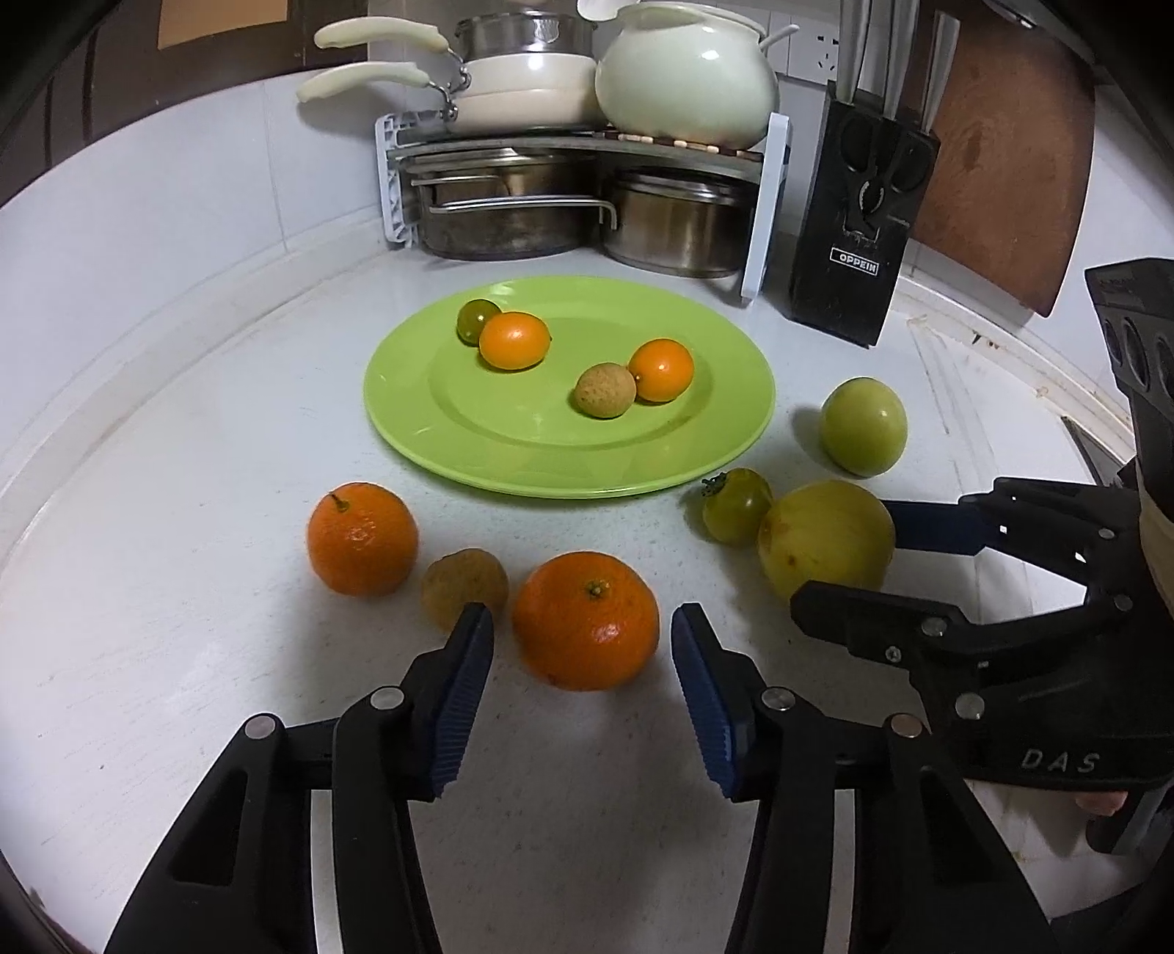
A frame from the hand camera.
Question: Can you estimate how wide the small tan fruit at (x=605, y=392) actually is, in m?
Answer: About 0.028 metres.

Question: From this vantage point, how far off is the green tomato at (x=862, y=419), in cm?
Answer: Maybe 18.1 centimetres.

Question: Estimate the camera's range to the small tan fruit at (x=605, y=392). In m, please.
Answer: 0.200 metres, roughly.

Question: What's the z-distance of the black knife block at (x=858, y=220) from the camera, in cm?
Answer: Maybe 25.2 centimetres.

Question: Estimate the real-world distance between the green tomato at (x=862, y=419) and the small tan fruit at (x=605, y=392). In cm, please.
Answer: 12.3 centimetres or so.

